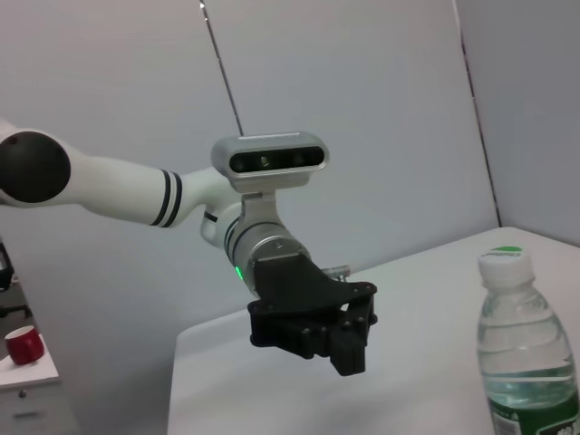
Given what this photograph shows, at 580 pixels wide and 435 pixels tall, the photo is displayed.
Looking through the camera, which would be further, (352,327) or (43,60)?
(43,60)

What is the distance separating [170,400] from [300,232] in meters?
0.36

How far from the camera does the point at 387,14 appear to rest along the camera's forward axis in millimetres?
897

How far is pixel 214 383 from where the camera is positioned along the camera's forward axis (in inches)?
27.05

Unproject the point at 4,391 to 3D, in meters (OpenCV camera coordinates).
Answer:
(-0.776, 0.459, 1.476)

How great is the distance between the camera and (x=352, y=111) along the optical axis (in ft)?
2.99

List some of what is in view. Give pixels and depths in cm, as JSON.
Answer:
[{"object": "bottle", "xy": [526, 353], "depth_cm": 35.2}]

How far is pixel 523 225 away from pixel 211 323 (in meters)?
0.55

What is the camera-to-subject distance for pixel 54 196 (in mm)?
470

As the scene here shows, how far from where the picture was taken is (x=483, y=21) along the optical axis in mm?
858

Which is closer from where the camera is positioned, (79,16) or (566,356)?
(566,356)

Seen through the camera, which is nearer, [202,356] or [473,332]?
[473,332]

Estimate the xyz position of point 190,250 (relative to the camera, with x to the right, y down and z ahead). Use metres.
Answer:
(-0.170, 0.051, 0.885)

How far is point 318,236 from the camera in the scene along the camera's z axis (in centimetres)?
93.5

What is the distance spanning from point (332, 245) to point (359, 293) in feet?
1.67

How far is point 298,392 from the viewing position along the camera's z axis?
0.61 m

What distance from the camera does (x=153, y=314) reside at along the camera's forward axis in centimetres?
88.9
